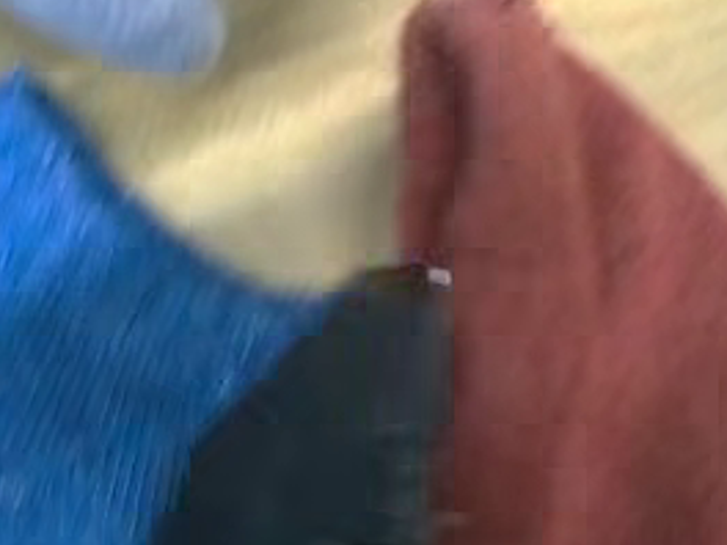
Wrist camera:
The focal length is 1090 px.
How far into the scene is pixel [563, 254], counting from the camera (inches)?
5.0 inches

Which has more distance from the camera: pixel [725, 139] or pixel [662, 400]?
pixel [725, 139]

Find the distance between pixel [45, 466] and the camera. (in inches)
5.0 inches

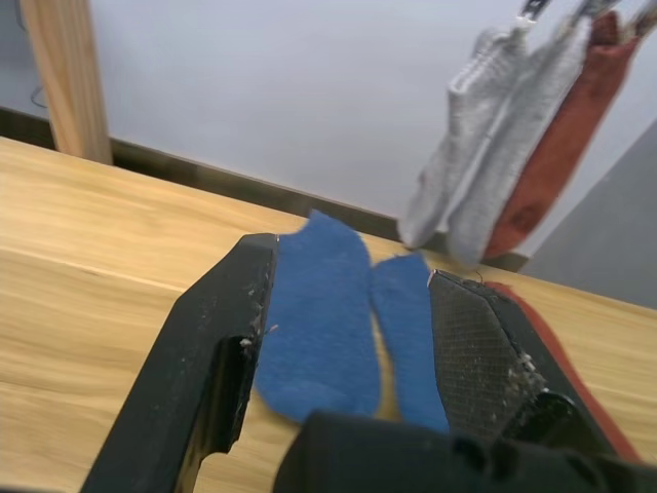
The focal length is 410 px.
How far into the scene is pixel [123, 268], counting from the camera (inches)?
13.3 inches

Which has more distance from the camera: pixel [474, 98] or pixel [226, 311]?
pixel [474, 98]

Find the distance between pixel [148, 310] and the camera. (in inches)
12.1 inches

